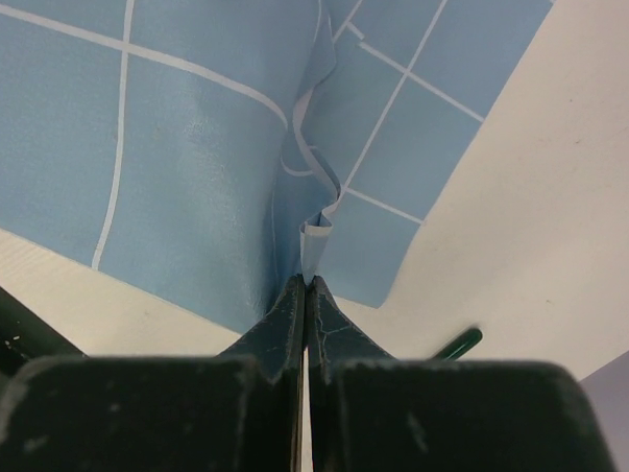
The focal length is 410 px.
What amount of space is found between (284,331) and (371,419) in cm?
6.3

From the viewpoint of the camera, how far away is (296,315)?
0.341 feet

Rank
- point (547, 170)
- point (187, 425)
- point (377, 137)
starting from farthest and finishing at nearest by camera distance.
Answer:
point (547, 170), point (377, 137), point (187, 425)

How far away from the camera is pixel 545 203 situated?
1.086 ft

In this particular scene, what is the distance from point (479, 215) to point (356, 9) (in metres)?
0.177

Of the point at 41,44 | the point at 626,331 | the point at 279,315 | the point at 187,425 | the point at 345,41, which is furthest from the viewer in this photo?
the point at 626,331

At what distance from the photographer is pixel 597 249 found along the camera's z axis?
1.219 ft

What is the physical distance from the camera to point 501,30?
25.9 cm

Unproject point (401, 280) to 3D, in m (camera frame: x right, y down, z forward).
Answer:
(0.069, 0.035, 0.324)

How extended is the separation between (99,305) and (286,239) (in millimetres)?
178

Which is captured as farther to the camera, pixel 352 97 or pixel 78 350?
pixel 78 350

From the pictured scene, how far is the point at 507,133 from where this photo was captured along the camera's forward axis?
293 mm

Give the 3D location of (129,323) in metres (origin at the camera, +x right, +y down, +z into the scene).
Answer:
(-0.127, 0.060, 0.277)

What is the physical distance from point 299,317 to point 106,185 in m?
0.182

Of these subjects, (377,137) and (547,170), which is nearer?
(377,137)

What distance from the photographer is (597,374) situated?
0.477 m

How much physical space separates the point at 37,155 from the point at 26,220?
0.041 m

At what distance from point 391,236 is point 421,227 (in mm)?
25

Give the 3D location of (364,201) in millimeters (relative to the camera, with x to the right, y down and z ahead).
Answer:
(35, -24, 284)

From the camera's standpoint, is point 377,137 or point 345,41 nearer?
point 345,41

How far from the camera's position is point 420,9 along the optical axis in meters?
0.240

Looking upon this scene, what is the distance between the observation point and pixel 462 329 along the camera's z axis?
1.206 feet

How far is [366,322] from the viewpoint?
1.093ft
